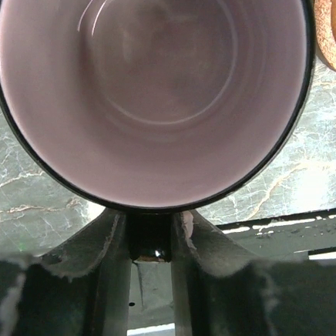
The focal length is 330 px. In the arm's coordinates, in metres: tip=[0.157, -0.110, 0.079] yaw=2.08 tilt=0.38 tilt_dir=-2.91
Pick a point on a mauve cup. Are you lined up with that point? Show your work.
Mauve cup: pixel (154, 82)
Spot straight below the gripper: (150, 193)
Error right in the image ≈ 0.004 m
Error up in the image ≈ 0.046 m
Image right, in the arm's axes = (cos(yaw), sin(yaw)) = (cos(2.08), sin(2.08)) = (-0.487, 0.873)
Image up, in the arm's axes = (-sin(yaw), cos(yaw)) = (-0.873, -0.487)
Move = error right × image right + error up × image up = 0.004 × (-0.487, 0.873) + 0.046 × (-0.873, -0.487) = (-0.042, -0.019) m
Target = tip + move = (0.157, -0.110) + (-0.042, -0.019) = (0.115, -0.129) m
Length of the move = √((-0.042)² + (-0.019)²) = 0.046 m
Lined up (within 0.02 m)? 0.046 ≥ 0.02, so no
